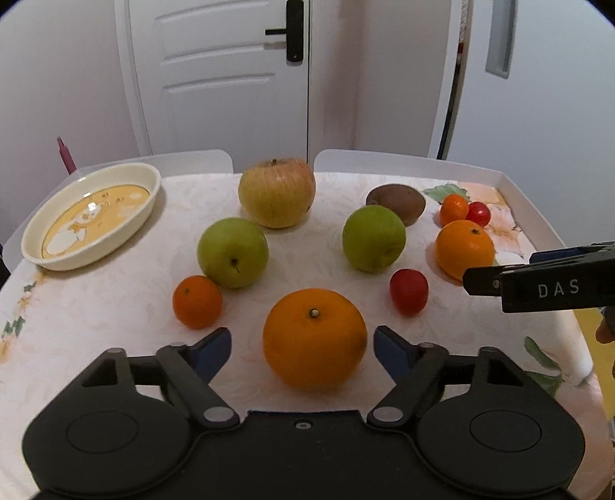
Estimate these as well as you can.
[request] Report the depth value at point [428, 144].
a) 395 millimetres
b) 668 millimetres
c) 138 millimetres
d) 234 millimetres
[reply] a) 395 millimetres
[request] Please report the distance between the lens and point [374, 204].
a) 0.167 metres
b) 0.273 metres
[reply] b) 0.273 metres
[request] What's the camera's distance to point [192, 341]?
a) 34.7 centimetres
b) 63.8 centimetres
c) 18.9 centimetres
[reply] c) 18.9 centimetres
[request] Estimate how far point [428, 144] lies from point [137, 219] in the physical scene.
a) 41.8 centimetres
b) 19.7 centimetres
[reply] a) 41.8 centimetres
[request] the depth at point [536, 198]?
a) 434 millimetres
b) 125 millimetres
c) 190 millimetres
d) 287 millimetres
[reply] a) 434 millimetres
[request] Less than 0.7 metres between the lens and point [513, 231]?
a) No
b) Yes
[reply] b) Yes
